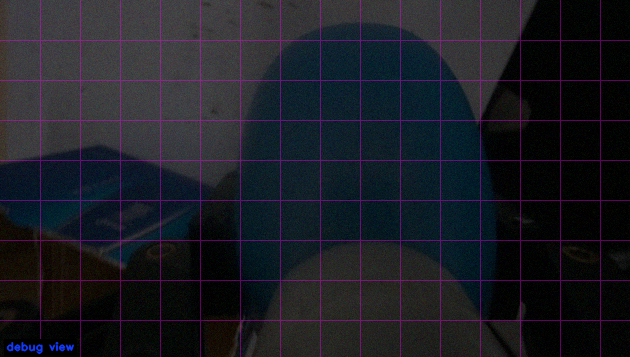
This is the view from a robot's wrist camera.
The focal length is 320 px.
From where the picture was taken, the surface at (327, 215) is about 2.7 in away.
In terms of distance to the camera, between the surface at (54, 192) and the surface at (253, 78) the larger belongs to the surface at (253, 78).
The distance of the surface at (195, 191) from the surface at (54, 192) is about 4.7 in.
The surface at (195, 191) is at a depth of 13.5 in.
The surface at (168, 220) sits 10.9 in from the camera.
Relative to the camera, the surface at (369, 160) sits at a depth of 2.7 in.
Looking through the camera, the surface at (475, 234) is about 2.8 in away.
